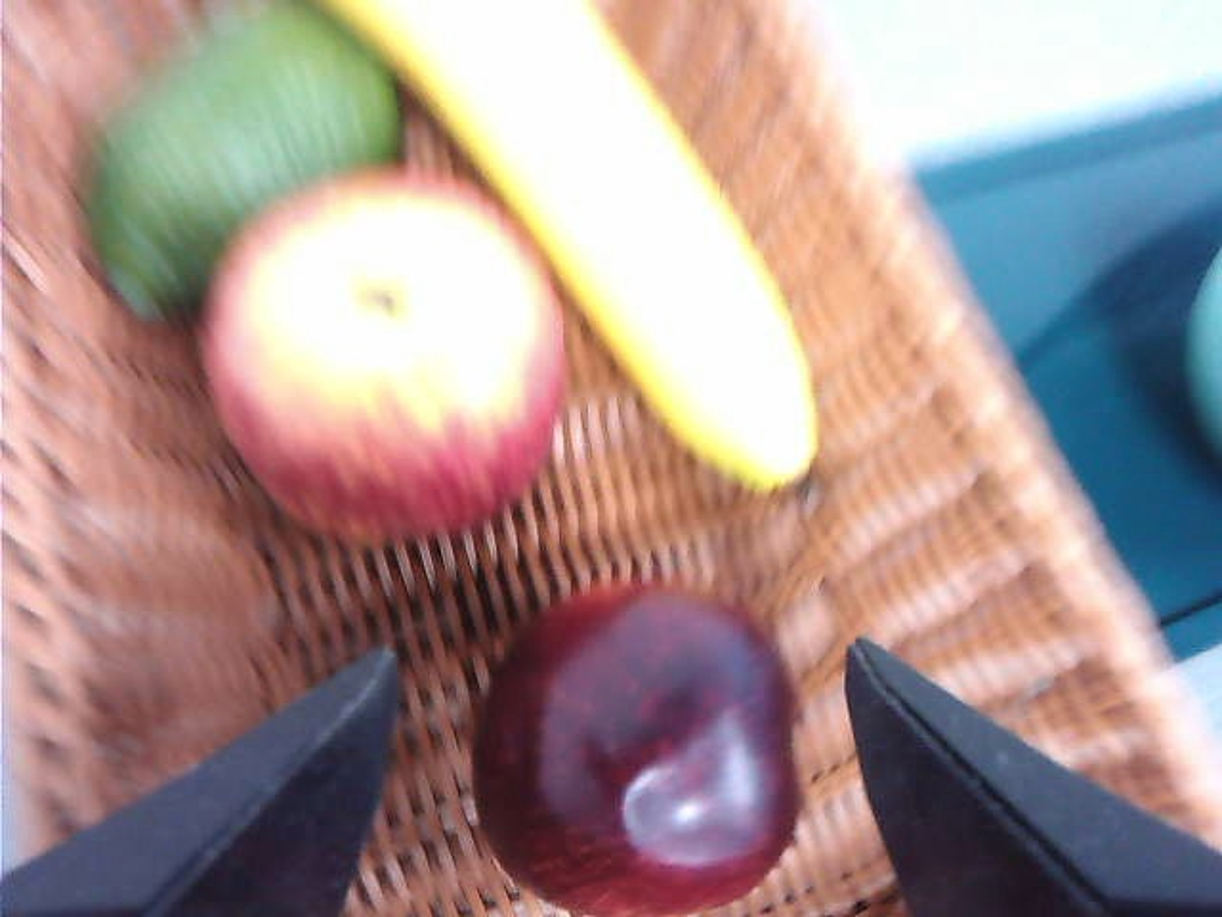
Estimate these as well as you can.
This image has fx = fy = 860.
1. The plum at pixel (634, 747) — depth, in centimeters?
Approximately 14.0 centimeters.
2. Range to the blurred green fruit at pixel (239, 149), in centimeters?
Close to 18.4 centimeters.
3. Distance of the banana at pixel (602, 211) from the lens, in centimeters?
The camera is 19.3 centimeters from the banana at pixel (602, 211).
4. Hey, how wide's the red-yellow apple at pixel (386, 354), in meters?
That'd be about 0.066 meters.
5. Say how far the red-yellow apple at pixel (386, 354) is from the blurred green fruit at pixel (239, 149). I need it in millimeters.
Roughly 68 millimeters.
